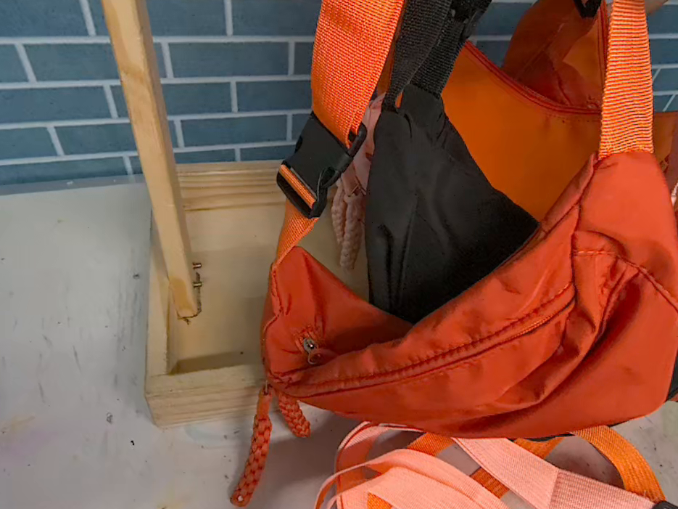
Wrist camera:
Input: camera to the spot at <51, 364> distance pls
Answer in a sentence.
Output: The spot at <51, 364> sits 40.9 centimeters from the camera.
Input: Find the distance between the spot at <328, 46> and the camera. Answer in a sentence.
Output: In camera coordinates, the spot at <328, 46> has a depth of 25.0 centimeters.
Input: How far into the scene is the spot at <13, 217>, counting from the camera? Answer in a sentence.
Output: The spot at <13, 217> sits 50.0 centimeters from the camera.
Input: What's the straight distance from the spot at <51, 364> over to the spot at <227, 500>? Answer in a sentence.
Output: The direct distance between the spot at <51, 364> and the spot at <227, 500> works out to 18.1 centimeters.
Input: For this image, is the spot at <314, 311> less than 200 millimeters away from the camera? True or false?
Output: false
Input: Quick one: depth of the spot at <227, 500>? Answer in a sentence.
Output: The distance between the lens and the spot at <227, 500> is 35.6 centimeters.
